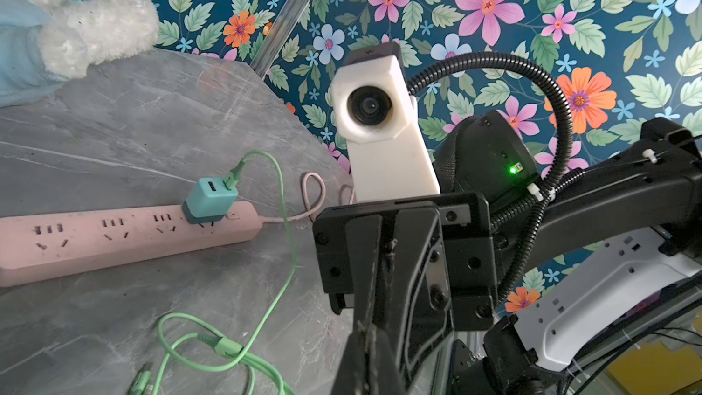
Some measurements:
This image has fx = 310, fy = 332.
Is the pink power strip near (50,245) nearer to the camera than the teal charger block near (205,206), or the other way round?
the pink power strip
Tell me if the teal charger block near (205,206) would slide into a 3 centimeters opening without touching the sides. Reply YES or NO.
NO
